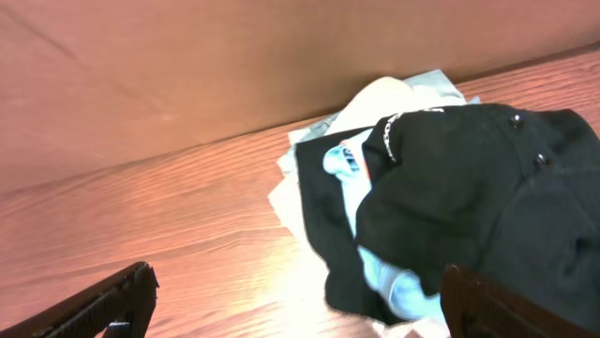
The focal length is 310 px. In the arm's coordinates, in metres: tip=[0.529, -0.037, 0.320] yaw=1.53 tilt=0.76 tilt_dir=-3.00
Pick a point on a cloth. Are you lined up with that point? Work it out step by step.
Cloth: at (395, 282)
Where the gripper would land if lowered straight down: (335, 271)
Offset right in the image ≈ 0.052 m
Offset up in the image ≈ -0.007 m
Image right, in the arm's axes = (cos(yaw), sin(yaw)) = (cos(1.53), sin(1.53)) = (0.041, 0.999)
Image up, in the arm's axes = (-sin(yaw), cos(yaw)) = (-0.999, 0.041)
Move = offset right × image right + offset up × image up = 0.052 × (0.041, 0.999) + (-0.007) × (-0.999, 0.041) = (0.009, 0.052) m
New position = tip + move = (0.529, -0.037) + (0.009, 0.052) = (0.538, 0.015) m
Distance to move = √(0.009² + 0.052²) = 0.053 m
Lined up (within 0.02 m)? 0.053 ≥ 0.02, so no
